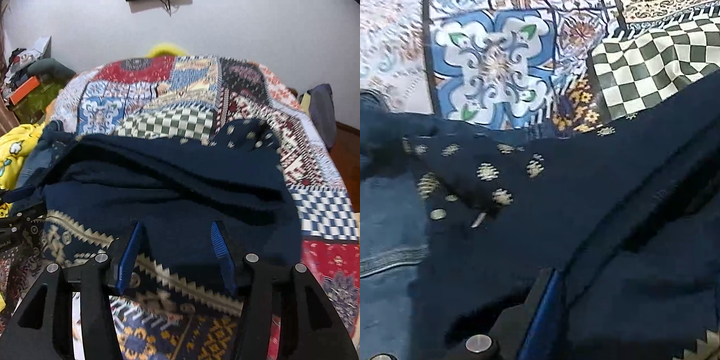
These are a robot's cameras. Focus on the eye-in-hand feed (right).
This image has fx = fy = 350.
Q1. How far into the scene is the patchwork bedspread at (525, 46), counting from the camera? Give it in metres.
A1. 0.339 m

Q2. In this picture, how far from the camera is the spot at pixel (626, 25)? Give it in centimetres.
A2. 30.2 cm

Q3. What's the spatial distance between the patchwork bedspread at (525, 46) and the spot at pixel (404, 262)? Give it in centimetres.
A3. 23.0 cm

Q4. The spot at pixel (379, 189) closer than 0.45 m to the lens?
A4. yep

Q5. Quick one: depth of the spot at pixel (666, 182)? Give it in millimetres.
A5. 116 mm

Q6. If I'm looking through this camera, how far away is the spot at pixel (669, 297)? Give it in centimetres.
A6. 10.6 cm

